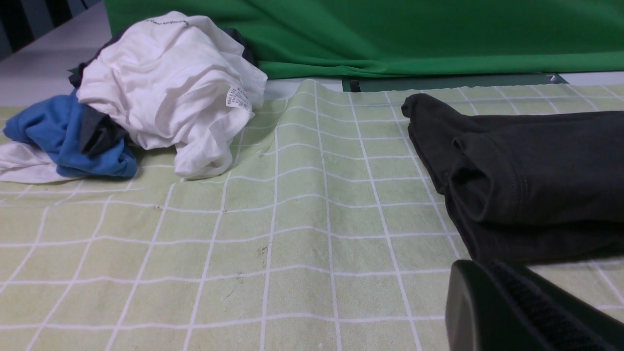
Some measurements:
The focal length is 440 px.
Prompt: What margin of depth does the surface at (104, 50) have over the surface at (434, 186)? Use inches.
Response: 2.5in

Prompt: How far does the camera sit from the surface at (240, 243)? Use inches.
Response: 13.4in

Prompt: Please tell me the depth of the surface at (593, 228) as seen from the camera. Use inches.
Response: 12.5in

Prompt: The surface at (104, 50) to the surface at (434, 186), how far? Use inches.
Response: 14.4in

